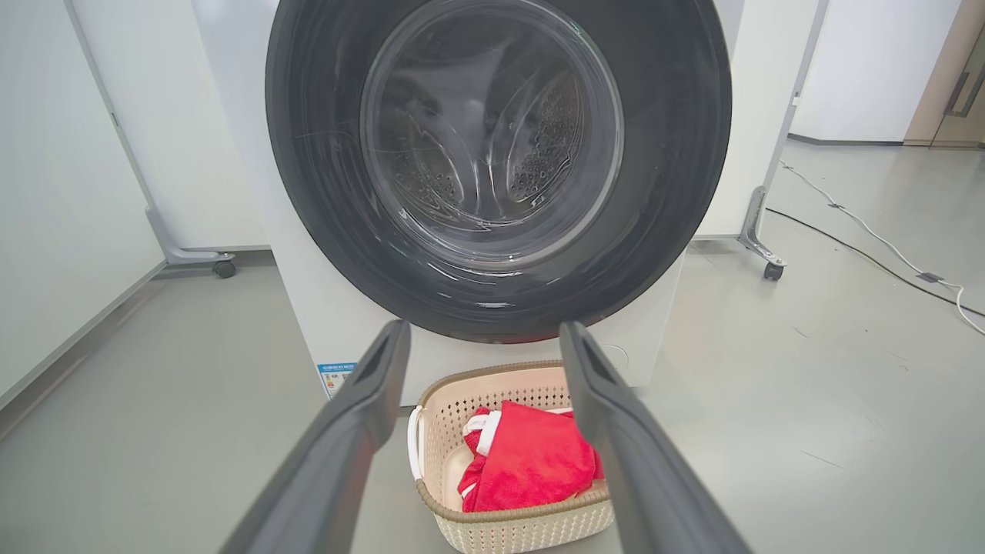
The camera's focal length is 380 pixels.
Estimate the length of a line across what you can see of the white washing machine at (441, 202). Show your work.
Real size ≈ 50.4 cm
Edge pixels: (258, 202), (709, 202)
Apparent size = 709 - 258 = 451 px
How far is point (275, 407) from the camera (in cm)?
67.6
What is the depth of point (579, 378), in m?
0.082
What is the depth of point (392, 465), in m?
0.574
